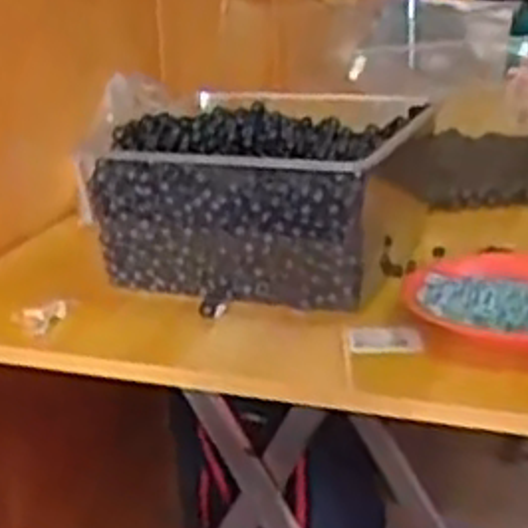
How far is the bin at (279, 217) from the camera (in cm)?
115.3
